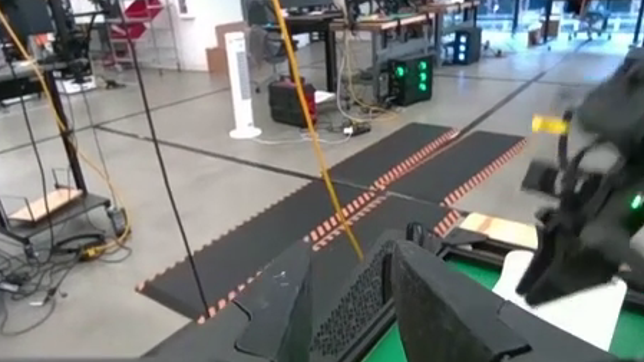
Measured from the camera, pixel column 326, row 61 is 4.7 m away.
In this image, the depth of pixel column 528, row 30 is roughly 5.7 m.
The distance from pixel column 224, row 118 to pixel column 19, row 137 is 1.9 m.
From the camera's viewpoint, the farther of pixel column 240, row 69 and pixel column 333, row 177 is pixel column 240, row 69.
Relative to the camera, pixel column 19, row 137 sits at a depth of 4.1 m.
